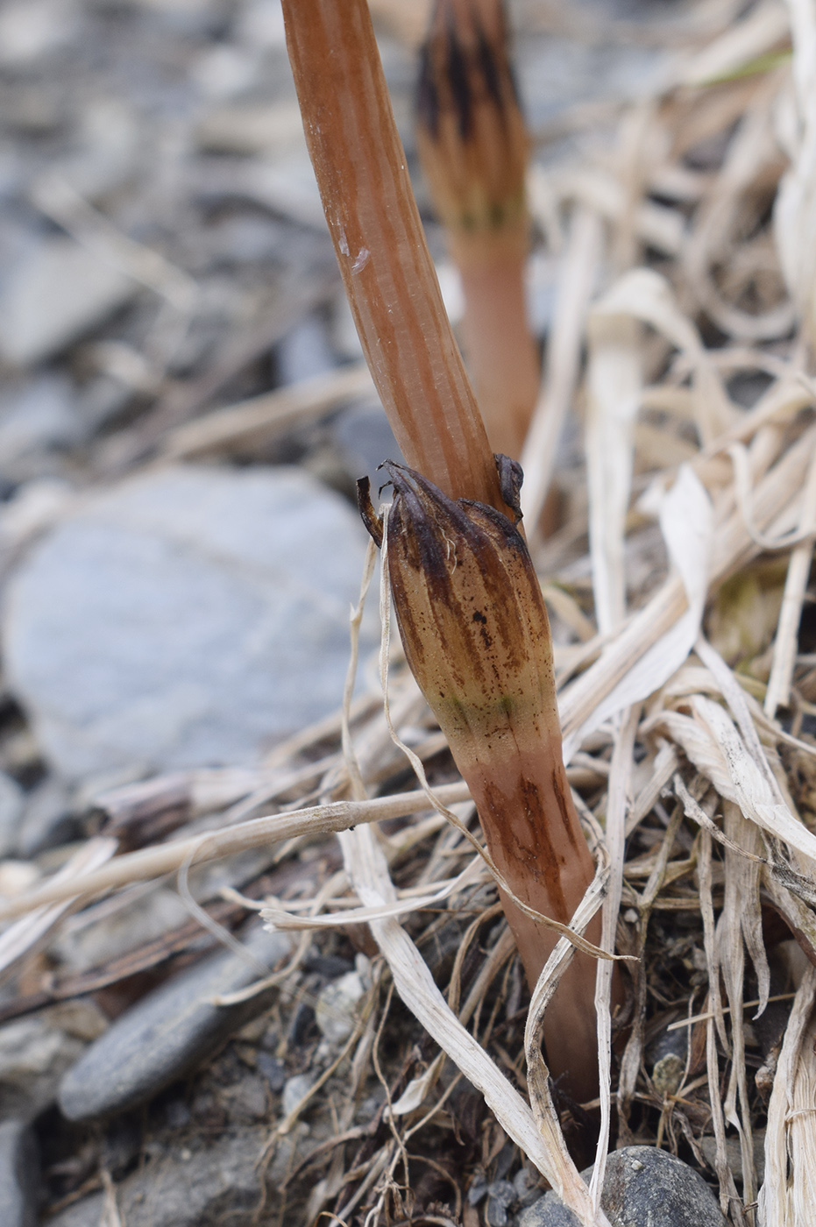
Prompt: Estimate the depth separation of the small pebble at 167,1032 relative to the stem emerging from ground at 499,723. I need it in millimetres. Reply in plain English.
Response: by 20 mm

Prompt: What's the distance to point 408,241 from the camera position (millimetres)? Reply in plain English.
Response: Estimated at 66 mm.

Prompt: Distance from the small pebble at 167,1032 to the stem emerging from ground at 499,723 (millimetres)? Reply in plain English.
Response: Roughly 37 mm.

Prompt: Estimate the camera's range to point 454,503. I need it in millimetres. Reply in plain English.
Response: Maybe 67 mm.

Prompt: Is the camera more than 60 mm away from point 666,727? (yes/no)
Response: yes

Prompt: depth from camera for point 440,492
I need it in millimetres. Reply in plain English.
Response: It's 67 mm away.

Prompt: Point 454,503 from point 408,241, distance (millimetres)? Reply in plain English.
Response: It comes to 13 mm.

